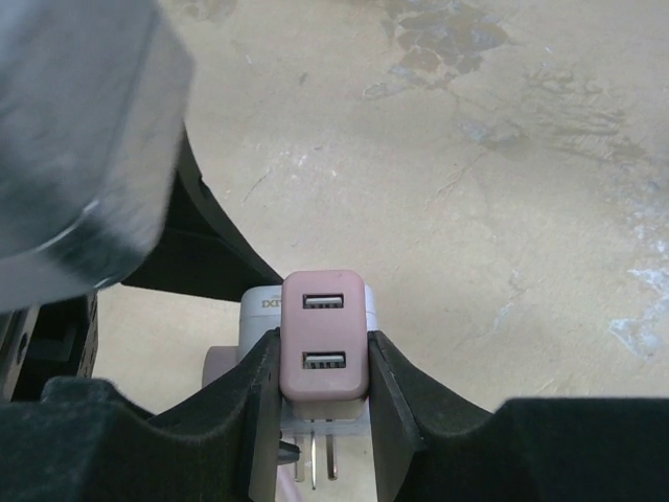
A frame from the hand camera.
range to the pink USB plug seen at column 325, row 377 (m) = 0.13
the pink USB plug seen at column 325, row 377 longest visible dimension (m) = 0.04
